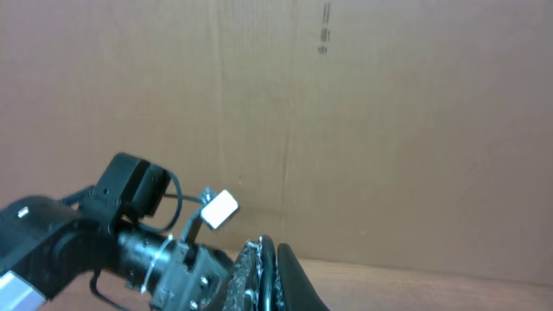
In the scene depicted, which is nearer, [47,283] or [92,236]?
[47,283]

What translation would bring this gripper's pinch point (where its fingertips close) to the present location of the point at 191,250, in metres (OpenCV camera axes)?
(-0.083, 0.062, 0.186)

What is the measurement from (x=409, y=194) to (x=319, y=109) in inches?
10.95

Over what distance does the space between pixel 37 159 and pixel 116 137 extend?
24.4cm

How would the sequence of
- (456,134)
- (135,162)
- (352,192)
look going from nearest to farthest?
(135,162), (456,134), (352,192)

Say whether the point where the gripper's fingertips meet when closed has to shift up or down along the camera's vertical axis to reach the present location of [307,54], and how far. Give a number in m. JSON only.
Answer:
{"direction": "up", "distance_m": 0.205}

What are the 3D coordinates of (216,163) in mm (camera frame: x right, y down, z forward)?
(-127, 21, 621)

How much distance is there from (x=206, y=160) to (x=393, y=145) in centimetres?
39.2

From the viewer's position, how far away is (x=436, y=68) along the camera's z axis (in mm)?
463

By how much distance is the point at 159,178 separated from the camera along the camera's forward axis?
324 millimetres

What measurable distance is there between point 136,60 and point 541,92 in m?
0.705

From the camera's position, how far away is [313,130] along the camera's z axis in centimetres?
55.0

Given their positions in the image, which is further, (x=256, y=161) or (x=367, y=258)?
(x=367, y=258)

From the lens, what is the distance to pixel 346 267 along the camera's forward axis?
2.276 ft

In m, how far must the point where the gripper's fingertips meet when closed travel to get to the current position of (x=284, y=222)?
0.609

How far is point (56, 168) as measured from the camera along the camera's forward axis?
0.688 m

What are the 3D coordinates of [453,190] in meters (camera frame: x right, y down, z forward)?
(0.375, 0.076, 0.582)

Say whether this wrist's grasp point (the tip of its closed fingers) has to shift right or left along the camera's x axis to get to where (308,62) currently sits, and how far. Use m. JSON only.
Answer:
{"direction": "right", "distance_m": 0.061}

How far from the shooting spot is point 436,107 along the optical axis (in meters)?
0.497

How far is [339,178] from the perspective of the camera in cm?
60.2

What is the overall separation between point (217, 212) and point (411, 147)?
40.9cm

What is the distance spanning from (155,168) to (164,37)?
28.5 centimetres

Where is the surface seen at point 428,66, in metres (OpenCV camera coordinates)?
(0.256, -0.146, 0.463)

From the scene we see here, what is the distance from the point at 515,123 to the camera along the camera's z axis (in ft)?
1.617

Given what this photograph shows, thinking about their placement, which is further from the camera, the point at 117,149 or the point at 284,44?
the point at 117,149

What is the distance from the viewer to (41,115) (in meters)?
0.610

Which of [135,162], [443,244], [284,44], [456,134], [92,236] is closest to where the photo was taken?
[92,236]
